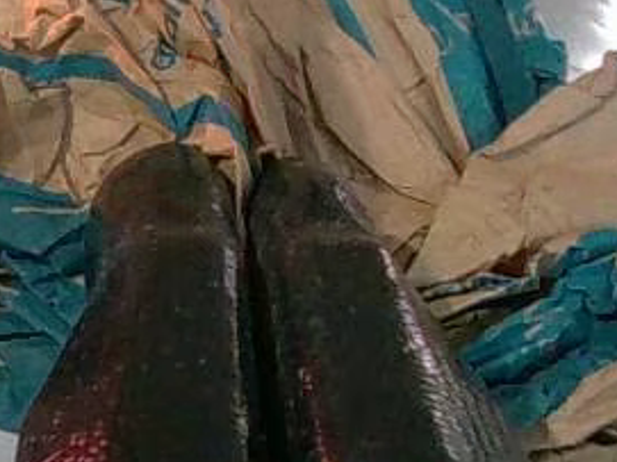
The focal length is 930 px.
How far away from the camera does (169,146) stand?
0.096m

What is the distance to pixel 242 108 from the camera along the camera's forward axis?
0.113 m

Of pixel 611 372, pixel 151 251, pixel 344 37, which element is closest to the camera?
pixel 151 251

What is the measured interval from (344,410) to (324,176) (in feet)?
0.117

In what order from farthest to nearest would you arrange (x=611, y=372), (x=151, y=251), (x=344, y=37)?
(x=344, y=37)
(x=611, y=372)
(x=151, y=251)

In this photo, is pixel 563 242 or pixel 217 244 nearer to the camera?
pixel 217 244

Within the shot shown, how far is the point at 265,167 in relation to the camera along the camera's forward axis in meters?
0.106

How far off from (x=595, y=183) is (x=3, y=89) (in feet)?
0.231

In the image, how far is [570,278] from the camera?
101 mm

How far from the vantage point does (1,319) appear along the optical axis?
0.108 m

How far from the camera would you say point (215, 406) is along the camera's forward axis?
0.202ft

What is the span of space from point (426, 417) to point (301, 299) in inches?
0.52

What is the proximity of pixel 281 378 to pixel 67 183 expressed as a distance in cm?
5.0

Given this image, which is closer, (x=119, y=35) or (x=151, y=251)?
(x=151, y=251)

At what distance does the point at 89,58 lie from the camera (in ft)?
0.350

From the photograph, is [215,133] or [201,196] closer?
[201,196]

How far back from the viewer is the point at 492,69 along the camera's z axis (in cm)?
14.4

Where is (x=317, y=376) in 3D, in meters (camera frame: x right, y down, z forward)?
(0.000, 0.010, 0.065)

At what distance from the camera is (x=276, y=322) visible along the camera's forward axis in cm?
7.2

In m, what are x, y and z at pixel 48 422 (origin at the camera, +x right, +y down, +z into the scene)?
(-0.018, 0.013, 0.063)

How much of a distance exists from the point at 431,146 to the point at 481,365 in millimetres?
41

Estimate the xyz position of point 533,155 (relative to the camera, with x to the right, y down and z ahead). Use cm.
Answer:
(2.7, -1.0, 12.0)
